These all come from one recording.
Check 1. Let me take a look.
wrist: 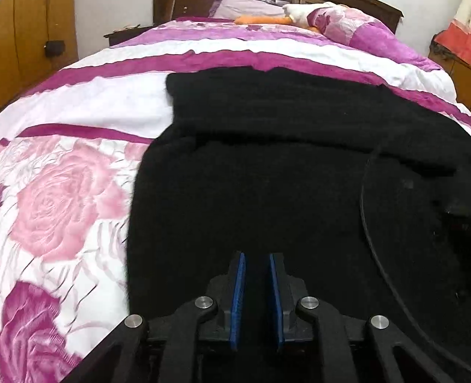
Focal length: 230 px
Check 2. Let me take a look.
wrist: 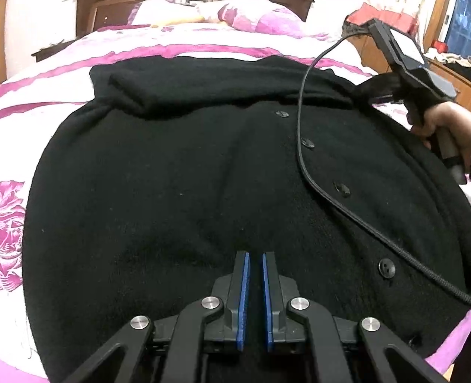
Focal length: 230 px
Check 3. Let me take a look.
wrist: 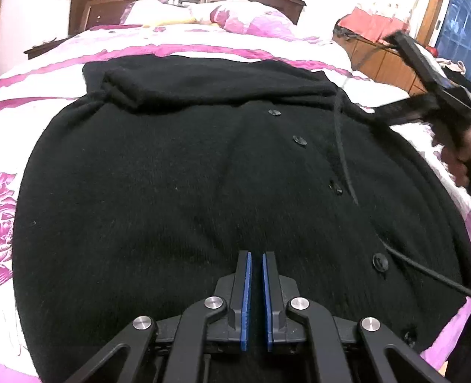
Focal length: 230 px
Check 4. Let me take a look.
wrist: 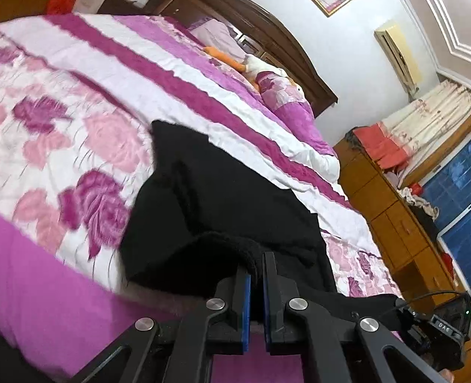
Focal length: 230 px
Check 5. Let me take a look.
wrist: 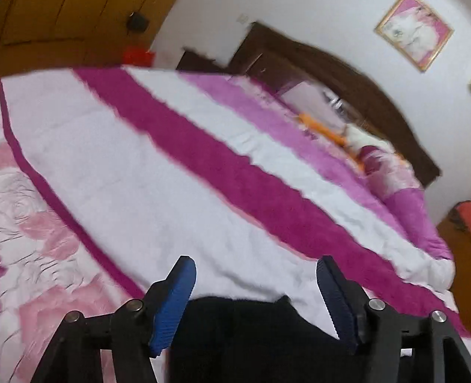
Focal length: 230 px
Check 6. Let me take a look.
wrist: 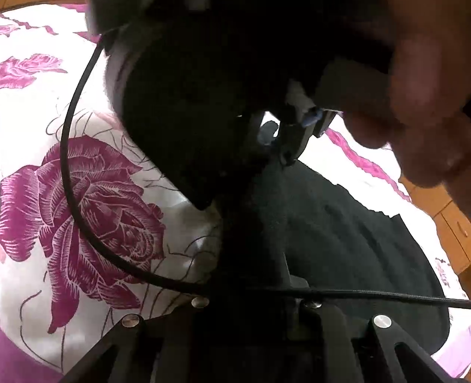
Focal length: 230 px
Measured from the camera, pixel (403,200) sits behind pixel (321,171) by 25 centimetres.
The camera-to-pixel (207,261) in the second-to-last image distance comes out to 24 centimetres.
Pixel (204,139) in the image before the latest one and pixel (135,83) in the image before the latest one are 27 centimetres apart.
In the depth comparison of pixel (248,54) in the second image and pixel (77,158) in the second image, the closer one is pixel (77,158) in the second image.
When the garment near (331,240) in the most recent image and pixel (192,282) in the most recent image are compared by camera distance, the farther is the garment near (331,240) in the most recent image.
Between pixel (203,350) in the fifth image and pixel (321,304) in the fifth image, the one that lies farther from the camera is pixel (321,304) in the fifth image.
